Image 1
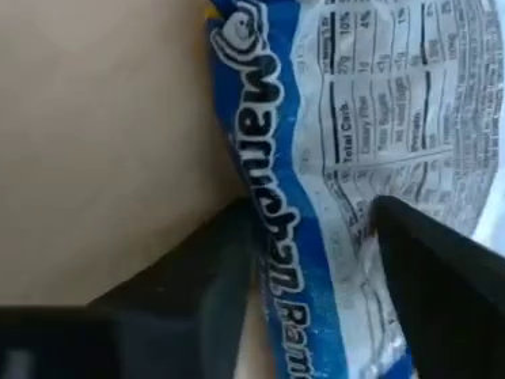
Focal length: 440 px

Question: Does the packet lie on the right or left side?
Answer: Right

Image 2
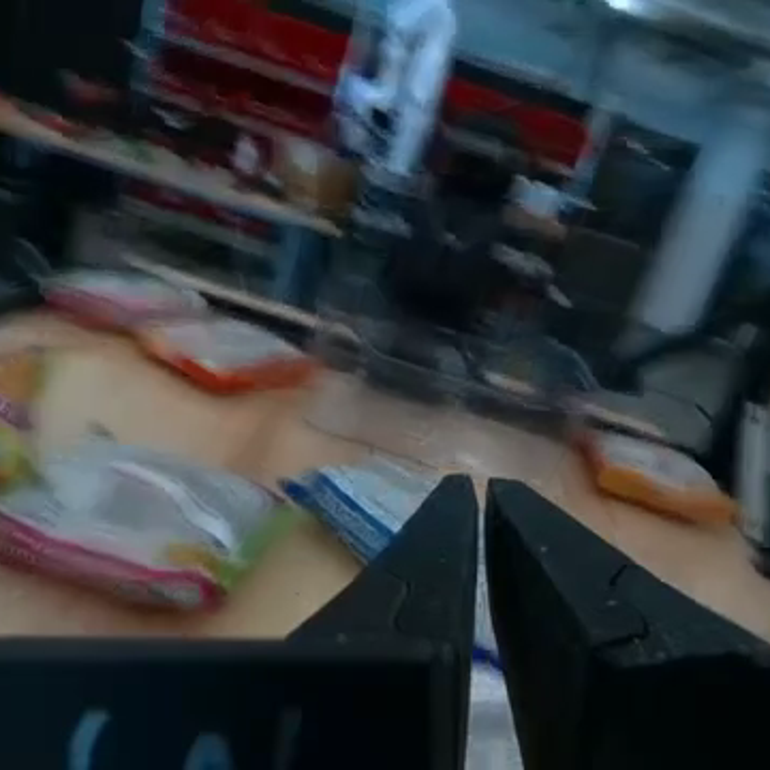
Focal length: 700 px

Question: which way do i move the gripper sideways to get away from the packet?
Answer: Right

